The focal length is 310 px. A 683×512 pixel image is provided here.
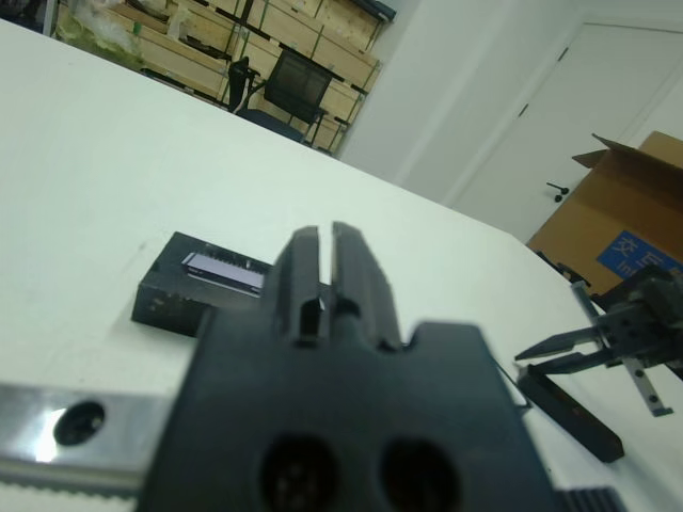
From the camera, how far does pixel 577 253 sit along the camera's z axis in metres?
1.827

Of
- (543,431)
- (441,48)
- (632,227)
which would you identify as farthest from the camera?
(441,48)

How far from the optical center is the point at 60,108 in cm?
30.7

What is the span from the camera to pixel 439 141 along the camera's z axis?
278.5 cm

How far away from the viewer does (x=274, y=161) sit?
47.6 cm

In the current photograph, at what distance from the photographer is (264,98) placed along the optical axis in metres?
2.359

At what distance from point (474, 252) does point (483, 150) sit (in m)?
2.731

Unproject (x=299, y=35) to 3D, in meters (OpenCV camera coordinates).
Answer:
(-0.169, -1.603, 2.268)

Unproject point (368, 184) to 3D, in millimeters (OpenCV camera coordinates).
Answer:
(92, -148, 632)

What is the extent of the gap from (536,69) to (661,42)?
862 mm

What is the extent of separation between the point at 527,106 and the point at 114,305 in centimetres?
328.6

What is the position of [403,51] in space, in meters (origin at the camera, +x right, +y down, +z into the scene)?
(0.622, -1.579, 2.410)

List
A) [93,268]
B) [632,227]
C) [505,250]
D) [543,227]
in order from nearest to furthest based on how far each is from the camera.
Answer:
1. [93,268]
2. [505,250]
3. [632,227]
4. [543,227]

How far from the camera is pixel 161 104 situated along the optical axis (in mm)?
454

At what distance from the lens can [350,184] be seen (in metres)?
0.566

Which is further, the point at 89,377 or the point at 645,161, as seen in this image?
the point at 645,161

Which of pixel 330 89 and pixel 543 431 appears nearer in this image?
pixel 543 431

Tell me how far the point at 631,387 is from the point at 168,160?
61.4cm

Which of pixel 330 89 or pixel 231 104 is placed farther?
pixel 330 89

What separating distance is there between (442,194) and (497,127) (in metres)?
0.715

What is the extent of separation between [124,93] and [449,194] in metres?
3.056

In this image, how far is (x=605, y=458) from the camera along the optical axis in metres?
0.235

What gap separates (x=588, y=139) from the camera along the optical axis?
2.049m
